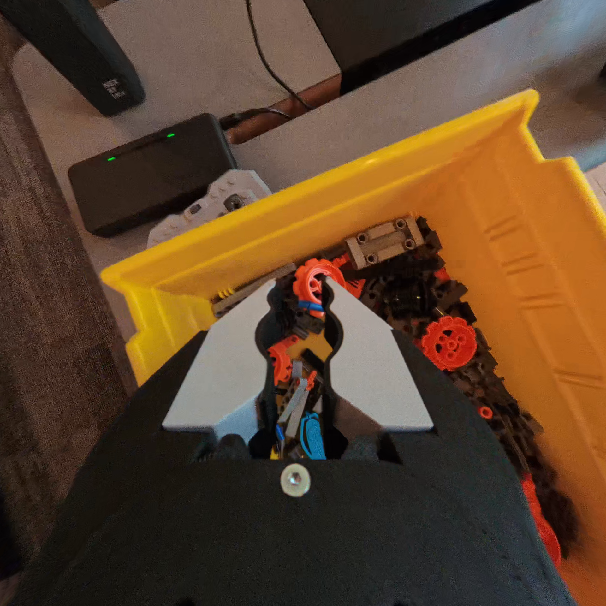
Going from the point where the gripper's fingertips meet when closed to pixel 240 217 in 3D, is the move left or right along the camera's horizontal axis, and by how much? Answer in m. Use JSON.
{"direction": "left", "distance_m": 0.027}

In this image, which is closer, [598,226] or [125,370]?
[598,226]

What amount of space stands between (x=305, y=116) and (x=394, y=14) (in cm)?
12.3

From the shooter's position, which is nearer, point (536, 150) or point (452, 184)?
point (536, 150)

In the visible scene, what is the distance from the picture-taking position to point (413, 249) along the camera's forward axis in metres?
0.193

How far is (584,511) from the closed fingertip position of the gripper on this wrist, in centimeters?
24.5

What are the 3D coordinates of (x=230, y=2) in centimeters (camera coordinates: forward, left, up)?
(23.4, 6.7, 27.7)

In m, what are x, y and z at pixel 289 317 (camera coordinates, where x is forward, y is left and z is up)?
(0.183, 0.009, -0.010)

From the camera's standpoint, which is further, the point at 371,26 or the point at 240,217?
the point at 371,26

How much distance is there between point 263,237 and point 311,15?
0.247 meters

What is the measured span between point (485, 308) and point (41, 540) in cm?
150.2

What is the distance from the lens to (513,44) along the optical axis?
0.733 ft

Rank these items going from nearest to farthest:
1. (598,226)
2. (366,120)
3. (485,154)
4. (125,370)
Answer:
(598,226) → (485,154) → (366,120) → (125,370)

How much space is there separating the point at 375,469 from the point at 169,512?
3.9 centimetres

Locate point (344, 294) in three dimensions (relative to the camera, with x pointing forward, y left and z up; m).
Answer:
(0.115, -0.019, 0.004)

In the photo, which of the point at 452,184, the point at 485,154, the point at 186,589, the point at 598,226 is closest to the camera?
the point at 186,589

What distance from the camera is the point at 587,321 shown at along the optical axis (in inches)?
4.93

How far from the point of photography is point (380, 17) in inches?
9.00

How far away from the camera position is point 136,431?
0.063 meters

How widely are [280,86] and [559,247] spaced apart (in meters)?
0.244

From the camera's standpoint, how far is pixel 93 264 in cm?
21.8

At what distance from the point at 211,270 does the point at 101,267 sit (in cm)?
13.9

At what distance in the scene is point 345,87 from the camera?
0.239 meters

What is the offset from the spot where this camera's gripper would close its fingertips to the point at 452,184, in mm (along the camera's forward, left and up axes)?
(13, -98, 63)

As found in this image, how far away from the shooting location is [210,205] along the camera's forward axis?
0.184 meters

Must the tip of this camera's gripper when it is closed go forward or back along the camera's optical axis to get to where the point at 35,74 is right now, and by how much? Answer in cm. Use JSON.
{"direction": "forward", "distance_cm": 8.1}

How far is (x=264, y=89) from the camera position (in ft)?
0.746
